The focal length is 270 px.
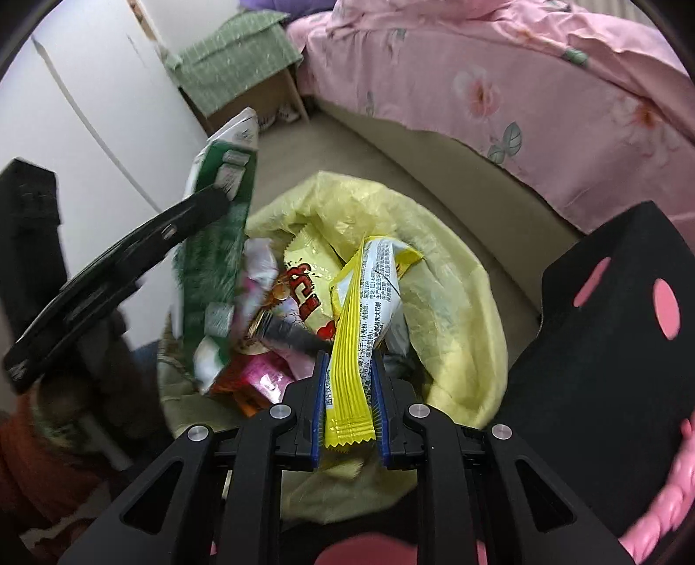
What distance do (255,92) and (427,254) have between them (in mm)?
1832

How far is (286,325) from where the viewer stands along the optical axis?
0.498 ft

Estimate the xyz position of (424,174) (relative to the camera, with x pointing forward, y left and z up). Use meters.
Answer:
(0.768, -0.238, 0.335)

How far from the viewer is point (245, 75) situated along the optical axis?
1062 millimetres

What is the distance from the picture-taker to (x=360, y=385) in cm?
9.4

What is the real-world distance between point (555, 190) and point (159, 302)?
715 mm

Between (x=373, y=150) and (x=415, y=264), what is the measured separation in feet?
3.542

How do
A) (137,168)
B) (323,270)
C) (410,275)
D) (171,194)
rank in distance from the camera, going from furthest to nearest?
1. (171,194)
2. (137,168)
3. (323,270)
4. (410,275)

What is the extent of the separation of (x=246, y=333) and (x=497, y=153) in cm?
52.9

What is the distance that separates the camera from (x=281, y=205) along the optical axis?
20.8 centimetres

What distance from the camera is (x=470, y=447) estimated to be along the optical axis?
63 mm

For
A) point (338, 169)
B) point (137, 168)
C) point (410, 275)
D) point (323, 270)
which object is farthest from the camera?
point (338, 169)

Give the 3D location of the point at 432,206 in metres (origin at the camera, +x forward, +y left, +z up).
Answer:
(0.823, -0.274, 0.246)

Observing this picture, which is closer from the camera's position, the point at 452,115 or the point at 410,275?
the point at 410,275

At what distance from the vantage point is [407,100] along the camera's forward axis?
595 mm

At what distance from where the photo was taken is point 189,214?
0.118m

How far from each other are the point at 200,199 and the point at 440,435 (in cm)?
14.6

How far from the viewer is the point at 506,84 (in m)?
0.297

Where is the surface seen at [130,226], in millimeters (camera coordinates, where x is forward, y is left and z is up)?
(382, 409, 110)

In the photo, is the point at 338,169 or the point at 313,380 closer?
the point at 313,380

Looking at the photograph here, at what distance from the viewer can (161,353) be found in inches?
6.83

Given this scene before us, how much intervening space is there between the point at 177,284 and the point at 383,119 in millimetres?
881

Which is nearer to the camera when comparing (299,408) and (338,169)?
(299,408)
